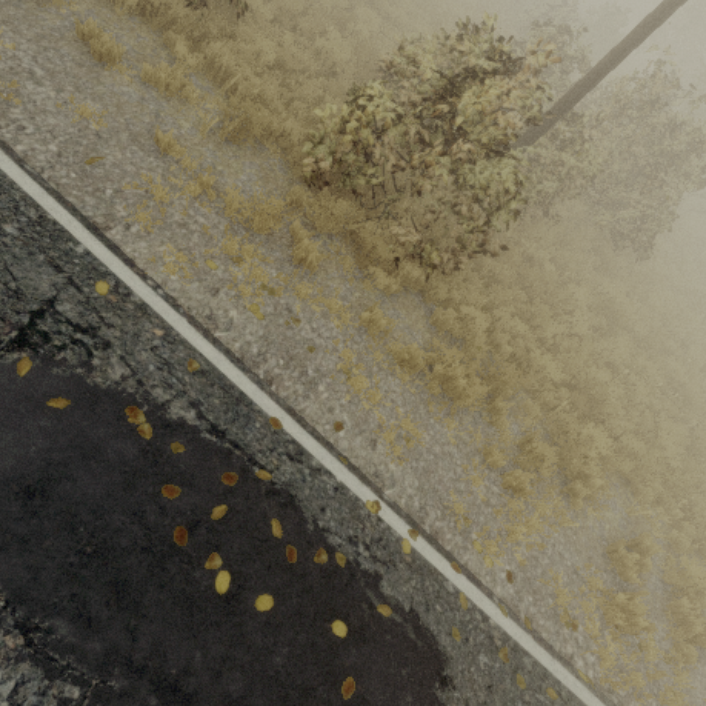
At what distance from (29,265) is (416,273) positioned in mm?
4838

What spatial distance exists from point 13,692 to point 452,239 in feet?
24.7

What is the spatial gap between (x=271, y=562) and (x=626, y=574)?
5359mm

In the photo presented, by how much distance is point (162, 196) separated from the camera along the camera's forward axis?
553 centimetres

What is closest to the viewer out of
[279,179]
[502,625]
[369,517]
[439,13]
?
[369,517]

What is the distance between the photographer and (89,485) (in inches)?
145

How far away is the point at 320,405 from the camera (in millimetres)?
5521

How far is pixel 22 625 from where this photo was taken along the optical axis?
3.13 metres

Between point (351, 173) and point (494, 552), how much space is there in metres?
5.33

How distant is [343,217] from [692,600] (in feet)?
24.8

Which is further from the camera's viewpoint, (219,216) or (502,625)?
(219,216)

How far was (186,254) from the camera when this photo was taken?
544cm

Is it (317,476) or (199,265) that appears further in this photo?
(199,265)

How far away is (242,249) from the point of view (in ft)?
19.0

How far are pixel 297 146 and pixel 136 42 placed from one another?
265 centimetres

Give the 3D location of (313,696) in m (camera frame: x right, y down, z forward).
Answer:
(-0.31, 2.61, 3.95)

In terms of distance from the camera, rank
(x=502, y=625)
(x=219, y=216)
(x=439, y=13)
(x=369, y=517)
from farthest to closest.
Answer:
(x=439, y=13)
(x=219, y=216)
(x=502, y=625)
(x=369, y=517)

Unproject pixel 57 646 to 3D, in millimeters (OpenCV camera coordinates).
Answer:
(-1868, 1840, 3184)

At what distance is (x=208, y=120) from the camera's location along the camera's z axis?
6.69m

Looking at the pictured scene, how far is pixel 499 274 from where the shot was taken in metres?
9.13

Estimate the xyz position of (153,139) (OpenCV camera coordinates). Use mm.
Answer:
(-2520, -2700, 5941)

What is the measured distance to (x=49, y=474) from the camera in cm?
357

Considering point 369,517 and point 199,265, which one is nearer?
point 369,517
